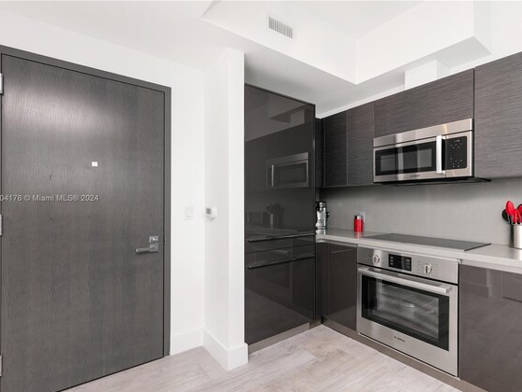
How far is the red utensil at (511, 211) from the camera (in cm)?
197.1
